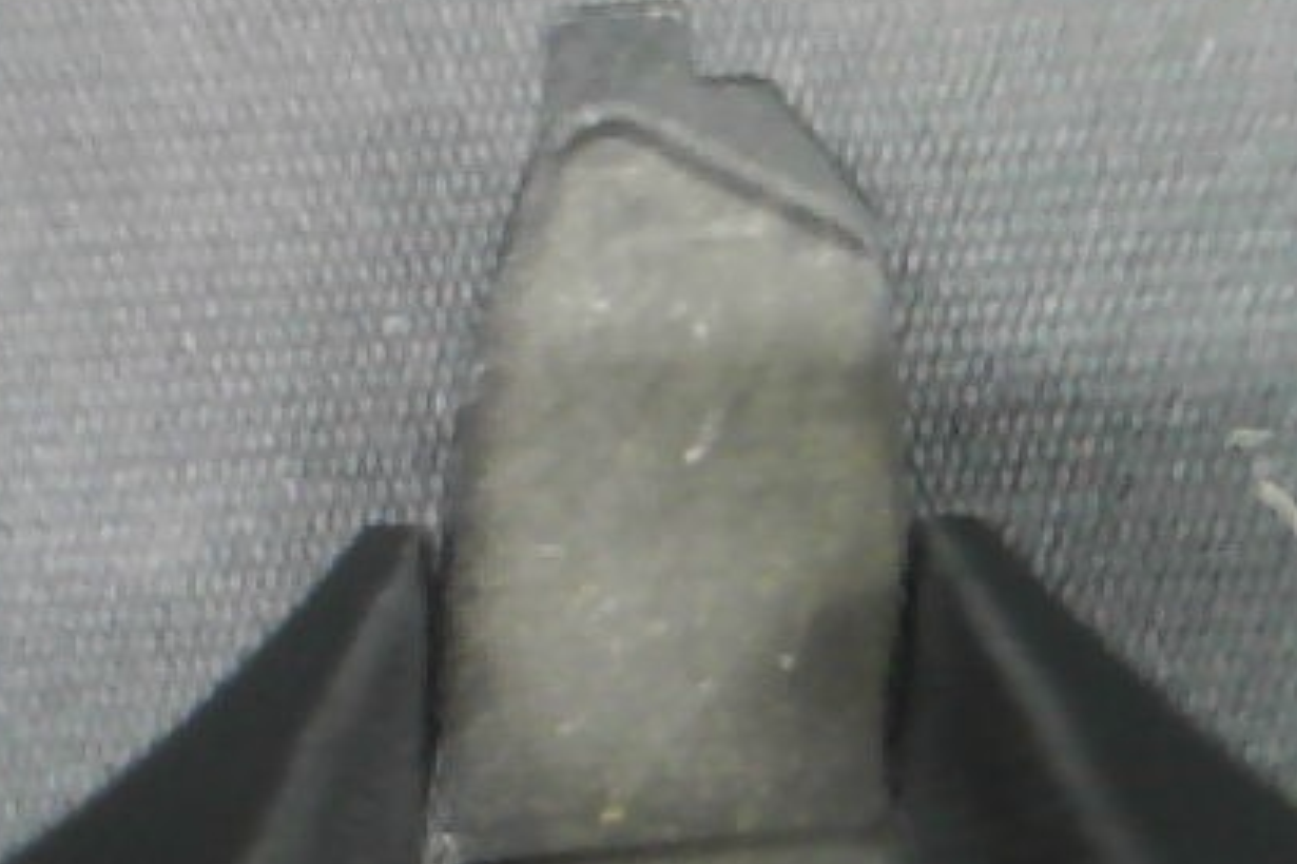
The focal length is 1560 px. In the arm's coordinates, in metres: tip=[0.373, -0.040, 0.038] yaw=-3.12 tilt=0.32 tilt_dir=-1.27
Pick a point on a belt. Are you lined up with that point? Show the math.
Belt: at (688, 530)
Where the gripper would land: (678, 624)
Gap right in the image ~ 0.001 m
Gap up in the image ~ 0.008 m
Image right, in the arm's axes = (cos(yaw), sin(yaw)) = (cos(-3.12), sin(-3.12)) = (-1.000, -0.022)
Image up, in the arm's axes = (-sin(yaw), cos(yaw)) = (0.022, -1.000)
Move = gap right * image right + gap up * image up = 0.001 * (-1.000, -0.022) + 0.008 * (0.022, -1.000) = (-0.001, -0.008) m
Target = tip + move = (0.373, -0.040) + (-0.001, -0.008) = (0.372, -0.048) m
Length of the move = sqrt((-0.001)**2 + (-0.008)**2) = 0.008 m
Lined up (within 0.02 m)? 0.008 < 0.02, so yes
